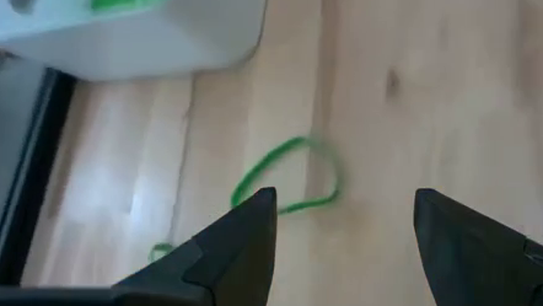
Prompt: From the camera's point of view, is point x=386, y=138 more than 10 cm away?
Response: yep

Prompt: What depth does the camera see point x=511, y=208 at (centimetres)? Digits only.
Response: 17.2

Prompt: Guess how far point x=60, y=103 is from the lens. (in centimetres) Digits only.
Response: 34.9

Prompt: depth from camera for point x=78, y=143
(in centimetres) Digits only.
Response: 33.5

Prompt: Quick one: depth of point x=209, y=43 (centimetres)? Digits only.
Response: 24.8

